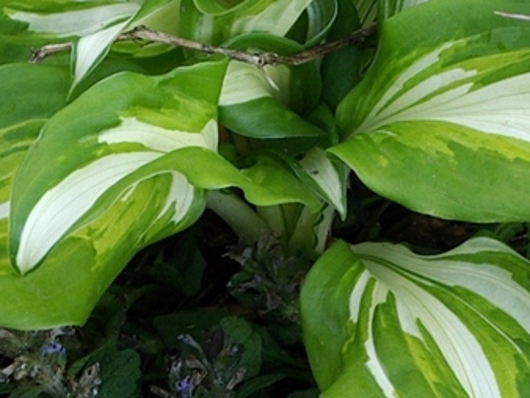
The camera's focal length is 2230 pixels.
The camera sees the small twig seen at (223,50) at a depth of 56 cm.
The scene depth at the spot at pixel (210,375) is 56 cm.
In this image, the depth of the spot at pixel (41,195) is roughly 50 cm.
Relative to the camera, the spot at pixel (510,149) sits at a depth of 53 cm.
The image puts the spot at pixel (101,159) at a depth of 51 cm.
